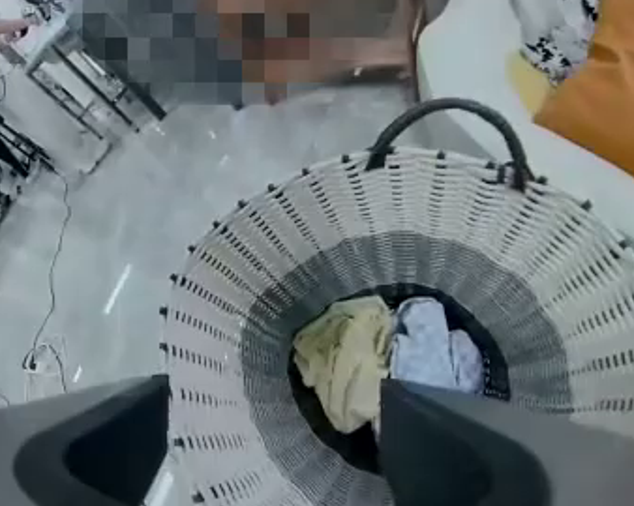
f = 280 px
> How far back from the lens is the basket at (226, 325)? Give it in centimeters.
about 35.5 centimeters
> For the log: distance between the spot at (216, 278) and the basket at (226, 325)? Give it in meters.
about 0.073 meters
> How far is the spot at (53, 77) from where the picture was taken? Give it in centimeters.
about 151.5 centimeters
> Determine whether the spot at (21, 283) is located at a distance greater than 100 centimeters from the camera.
yes
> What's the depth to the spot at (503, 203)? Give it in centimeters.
about 25.4 centimeters
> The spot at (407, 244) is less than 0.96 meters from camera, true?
yes
